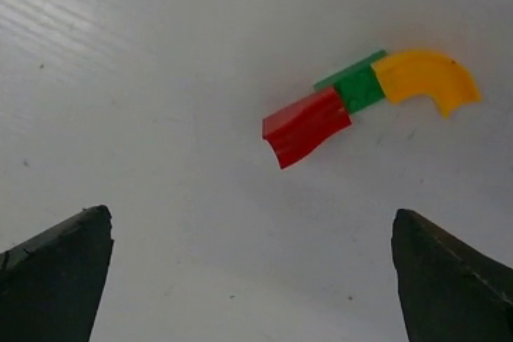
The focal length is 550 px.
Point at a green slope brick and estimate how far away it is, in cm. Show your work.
Location: (356, 84)
Endpoints: (349, 67), (369, 106)
Span in the image = sqrt((369 - 349)^2 + (106 - 67)^2) = 44 px
True span ≈ 1.7 cm
Depth = focal length * true span / span in the image = 550 * 1.7 / 44 = 21.2 cm
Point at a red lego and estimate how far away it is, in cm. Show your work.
Location: (309, 121)
Endpoints: (272, 145), (342, 103)
Span in the image = sqrt((342 - 272)^2 + (145 - 103)^2) = 82 px
True span ≈ 3.2 cm
Depth = focal length * true span / span in the image = 550 * 3.2 / 82 = 21.5 cm
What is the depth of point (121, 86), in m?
0.23
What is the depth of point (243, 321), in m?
0.28
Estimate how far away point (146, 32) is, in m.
0.22
